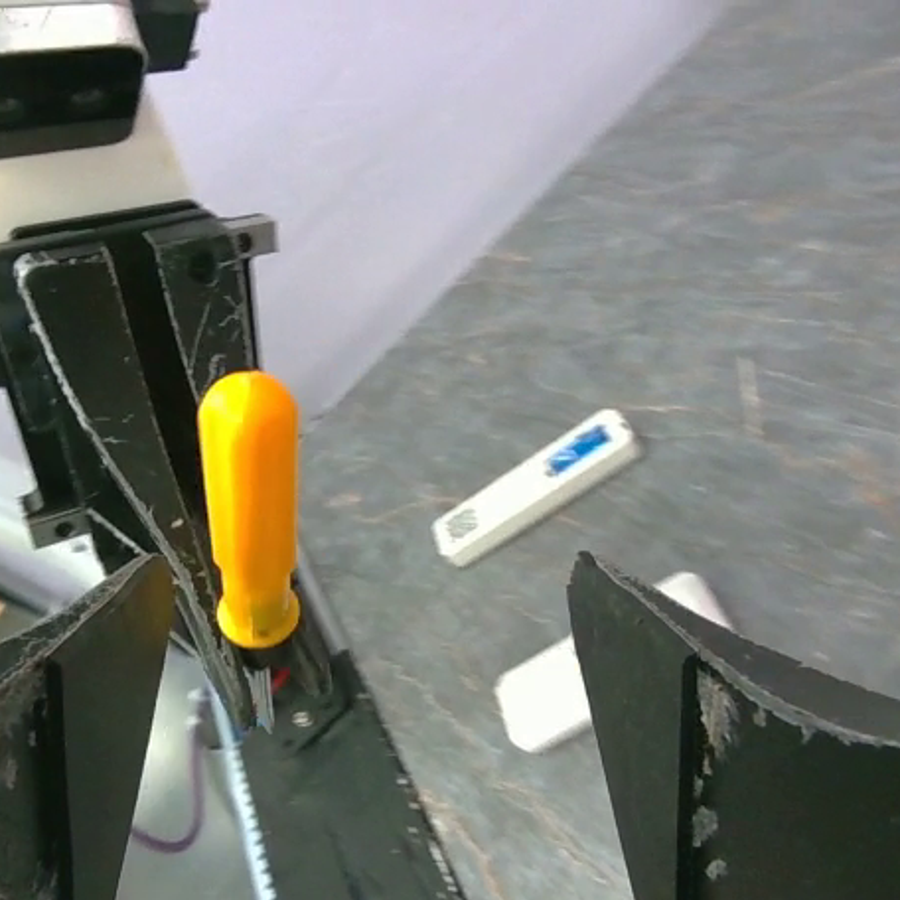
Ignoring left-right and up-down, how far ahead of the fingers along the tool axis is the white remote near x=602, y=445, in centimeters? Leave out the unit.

25

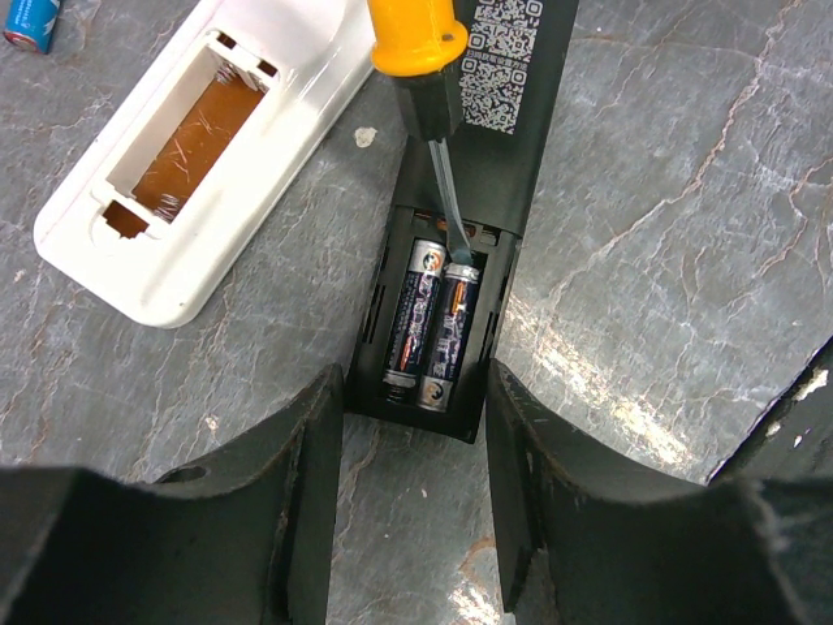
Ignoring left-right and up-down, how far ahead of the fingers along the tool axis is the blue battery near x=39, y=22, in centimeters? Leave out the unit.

8

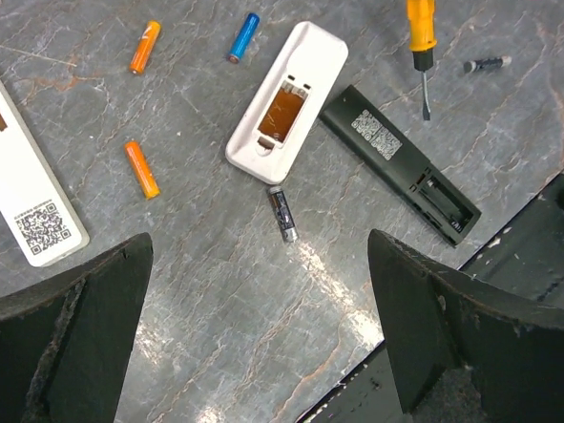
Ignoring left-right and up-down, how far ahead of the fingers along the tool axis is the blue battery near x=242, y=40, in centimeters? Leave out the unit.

20

